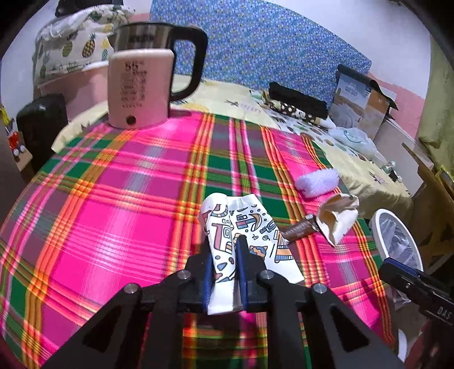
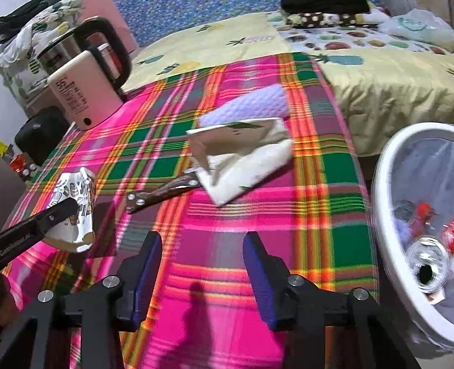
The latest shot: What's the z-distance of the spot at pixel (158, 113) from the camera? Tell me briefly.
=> Maybe 36.0 centimeters.
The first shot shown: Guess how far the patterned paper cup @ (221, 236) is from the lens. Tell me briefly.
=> The depth is 10.6 centimeters.
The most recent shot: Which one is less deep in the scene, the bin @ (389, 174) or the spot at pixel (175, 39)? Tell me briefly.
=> The bin @ (389, 174).
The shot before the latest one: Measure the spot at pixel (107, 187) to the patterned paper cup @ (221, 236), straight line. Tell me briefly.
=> That's roughly 16.5 centimeters.
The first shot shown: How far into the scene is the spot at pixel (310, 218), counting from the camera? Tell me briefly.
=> That's 21.2 centimeters.
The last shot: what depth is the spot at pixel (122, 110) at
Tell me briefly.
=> I'd say 42.3 centimeters.
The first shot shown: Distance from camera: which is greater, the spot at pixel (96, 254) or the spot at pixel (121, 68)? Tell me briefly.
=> The more distant is the spot at pixel (121, 68).
